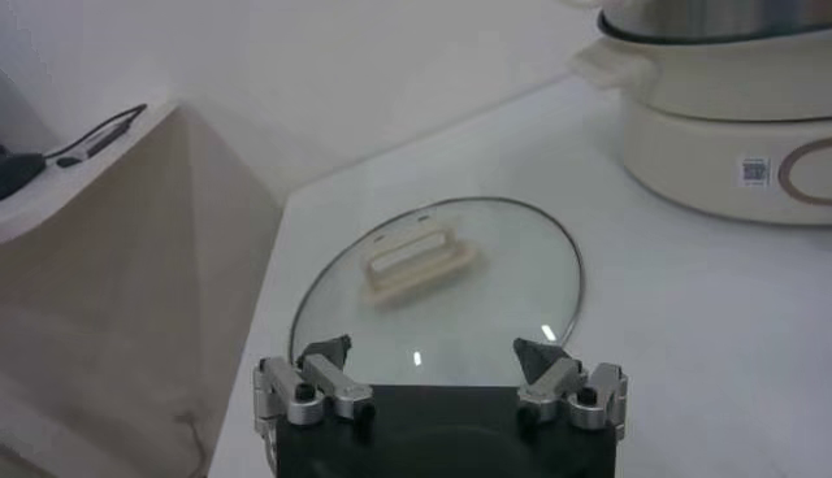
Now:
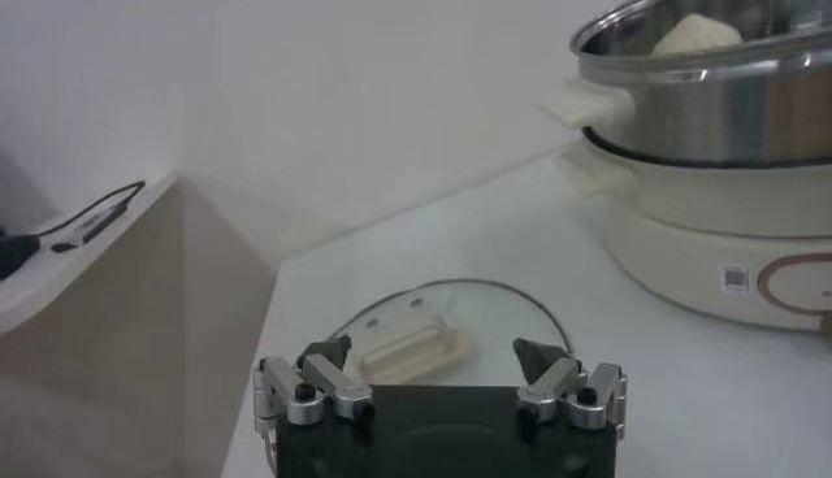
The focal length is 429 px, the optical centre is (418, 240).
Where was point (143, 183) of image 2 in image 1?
[145, 106]
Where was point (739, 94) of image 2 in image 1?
out of view
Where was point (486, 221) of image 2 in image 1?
[496, 144]
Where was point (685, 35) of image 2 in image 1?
out of view
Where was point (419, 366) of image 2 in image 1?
[426, 273]
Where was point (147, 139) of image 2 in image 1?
[146, 62]
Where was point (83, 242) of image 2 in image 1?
[88, 156]
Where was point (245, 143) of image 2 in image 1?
[246, 66]
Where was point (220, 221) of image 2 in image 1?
[225, 151]
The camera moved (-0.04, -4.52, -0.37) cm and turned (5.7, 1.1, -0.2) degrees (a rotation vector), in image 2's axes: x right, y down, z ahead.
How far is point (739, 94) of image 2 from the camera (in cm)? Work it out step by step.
Same point in image 1: out of view, so can't triangulate
Depth ≈ 23.5 cm
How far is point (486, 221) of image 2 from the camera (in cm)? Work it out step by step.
Same point in image 1: (496, 144)
Lens distortion: small
With the camera's turn undone = (496, 144) rotated by (-5.7, -1.1, 0.2) degrees = (487, 188)
Disparity in y = 188 - 221 = -33 px
Pixels from centre = 188 - 240 = -52 px
Depth = (focal length · move down - pixels from centre · move ahead) / disparity = (429 · (-4.52) - (-52) · (-0.37)) / (-33) = (-1939.08 - 19.24) / (-33) = -1958.32 / (-33) = 59.3 cm
